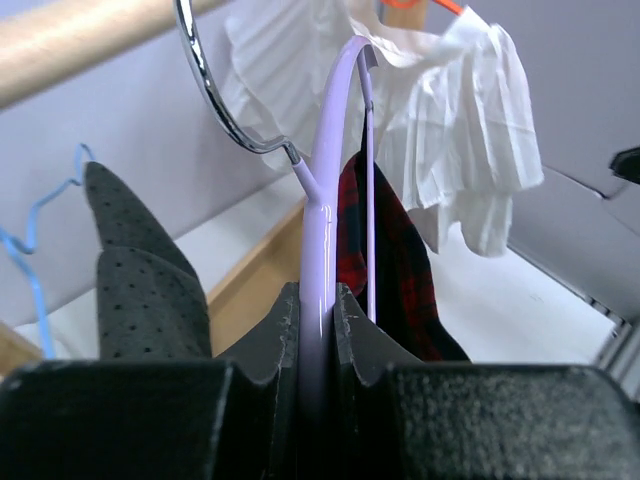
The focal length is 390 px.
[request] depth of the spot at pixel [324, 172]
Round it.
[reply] It's roughly 13 centimetres from the lens.
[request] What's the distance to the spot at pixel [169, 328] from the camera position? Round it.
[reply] Approximately 34 centimetres.
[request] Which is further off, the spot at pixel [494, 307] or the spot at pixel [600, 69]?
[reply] The spot at pixel [494, 307] is further.
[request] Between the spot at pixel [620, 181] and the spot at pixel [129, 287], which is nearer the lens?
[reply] It looks like the spot at pixel [129, 287] is nearer.
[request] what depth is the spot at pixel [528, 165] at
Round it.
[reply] The depth is 44 centimetres.
